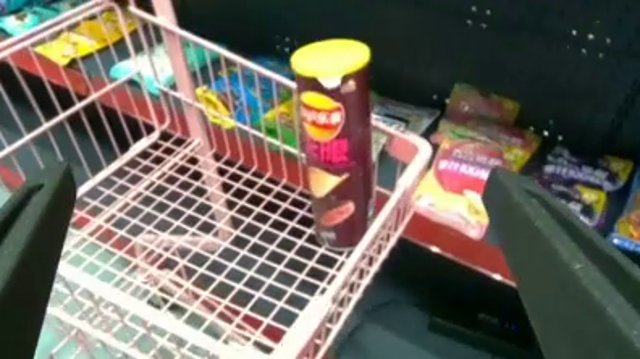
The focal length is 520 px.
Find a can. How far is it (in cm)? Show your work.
Location: (335, 170)
Opposite edges: (329, 39), (338, 248)
Size in pixels = sqrt((338 - 329)^2 + (248 - 39)^2) = 209 px
True size: about 21.0 cm
Distance from the camera = focal length * true size / size in pixels = 520 * 21.0 / 209 = 52.2 cm
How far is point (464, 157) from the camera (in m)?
0.753
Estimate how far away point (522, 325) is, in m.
0.985
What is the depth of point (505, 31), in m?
0.806
